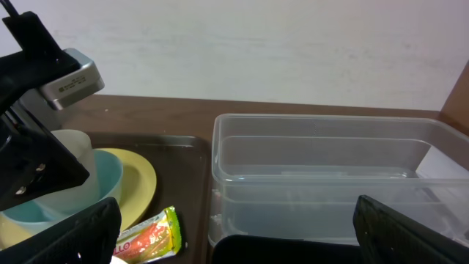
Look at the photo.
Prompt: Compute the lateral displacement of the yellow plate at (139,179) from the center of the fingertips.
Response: My estimate is 131 millimeters left.

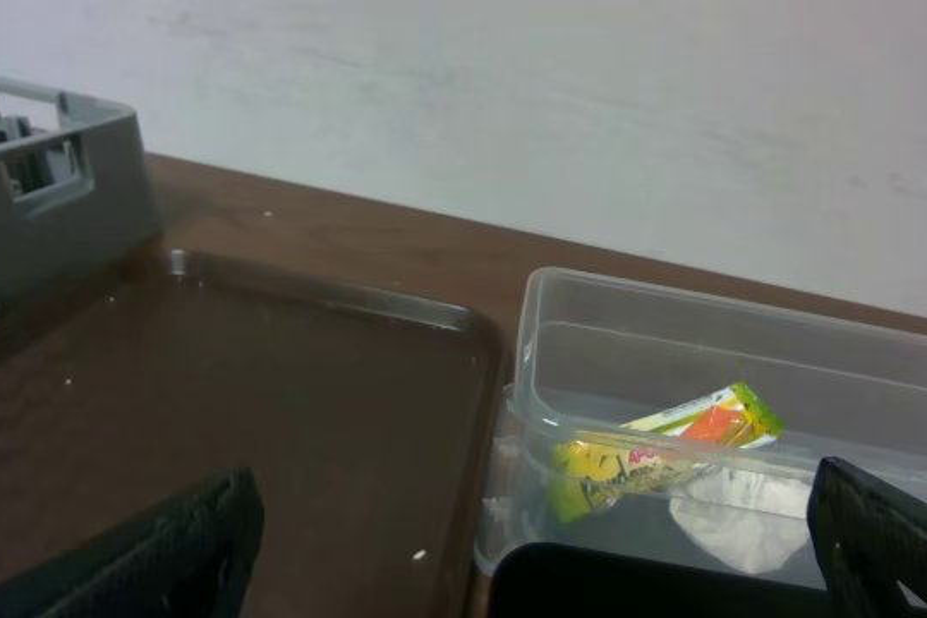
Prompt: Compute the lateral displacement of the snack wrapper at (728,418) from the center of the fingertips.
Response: My estimate is 115 millimeters right.

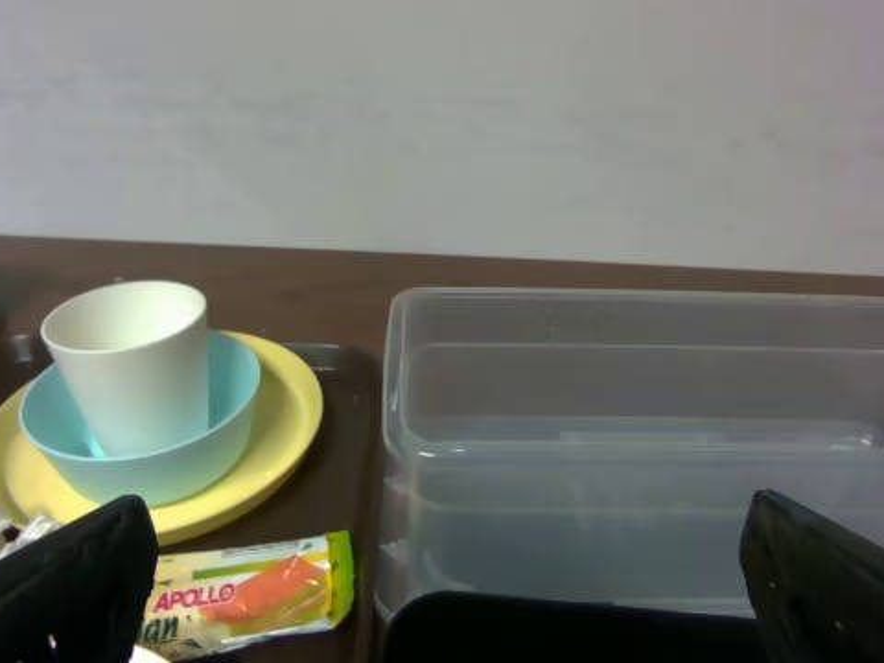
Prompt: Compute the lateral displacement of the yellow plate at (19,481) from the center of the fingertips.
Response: My estimate is 214 millimeters left.

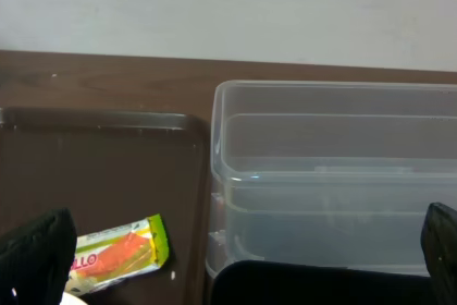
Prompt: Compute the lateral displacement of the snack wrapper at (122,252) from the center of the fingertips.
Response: My estimate is 91 millimeters left.

